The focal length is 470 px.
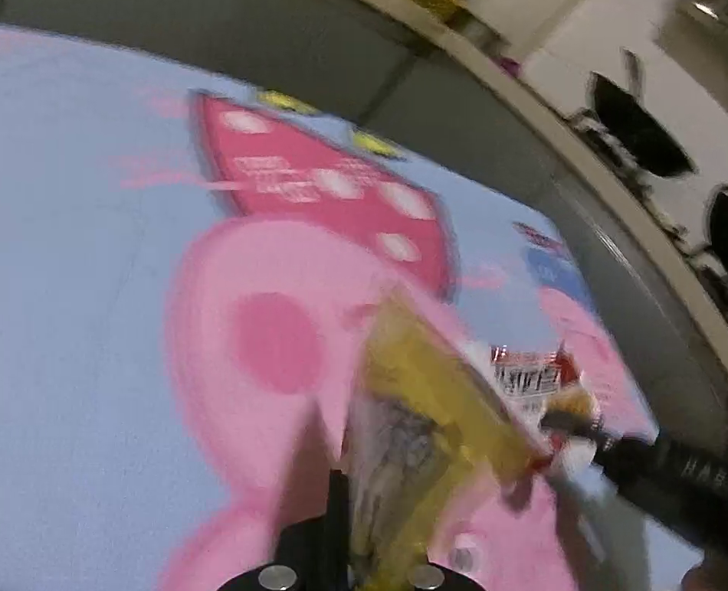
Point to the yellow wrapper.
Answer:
(415, 419)

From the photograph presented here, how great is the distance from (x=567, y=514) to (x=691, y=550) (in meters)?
0.246

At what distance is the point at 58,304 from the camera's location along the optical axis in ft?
0.438

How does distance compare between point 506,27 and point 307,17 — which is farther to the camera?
point 506,27

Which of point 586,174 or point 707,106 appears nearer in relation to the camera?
point 586,174

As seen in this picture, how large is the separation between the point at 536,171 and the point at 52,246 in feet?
2.571

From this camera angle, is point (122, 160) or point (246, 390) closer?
point (246, 390)

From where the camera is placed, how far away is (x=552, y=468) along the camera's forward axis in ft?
0.825

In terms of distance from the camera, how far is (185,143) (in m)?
0.235

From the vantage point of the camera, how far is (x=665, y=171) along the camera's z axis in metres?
0.849

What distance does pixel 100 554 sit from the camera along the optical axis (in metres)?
0.095

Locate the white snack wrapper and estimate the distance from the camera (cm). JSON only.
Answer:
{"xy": [538, 381], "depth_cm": 23.5}

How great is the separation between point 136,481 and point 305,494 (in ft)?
0.186

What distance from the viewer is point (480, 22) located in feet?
3.514

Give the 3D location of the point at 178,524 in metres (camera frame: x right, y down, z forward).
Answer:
(-0.052, 0.063, 0.114)

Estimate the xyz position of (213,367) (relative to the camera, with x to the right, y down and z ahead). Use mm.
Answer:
(-52, 24, 156)

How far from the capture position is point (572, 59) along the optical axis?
1154 millimetres

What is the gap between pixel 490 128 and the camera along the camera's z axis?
2.682 ft

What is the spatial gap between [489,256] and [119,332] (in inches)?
12.00
